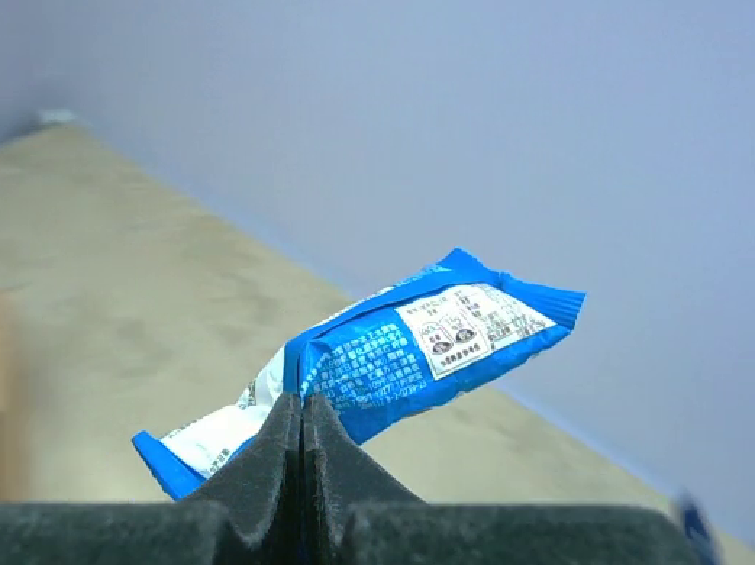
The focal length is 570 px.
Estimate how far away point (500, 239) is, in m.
0.633
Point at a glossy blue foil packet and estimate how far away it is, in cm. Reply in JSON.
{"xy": [462, 322], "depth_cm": 15.9}
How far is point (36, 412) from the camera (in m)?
0.543
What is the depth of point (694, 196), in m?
0.517
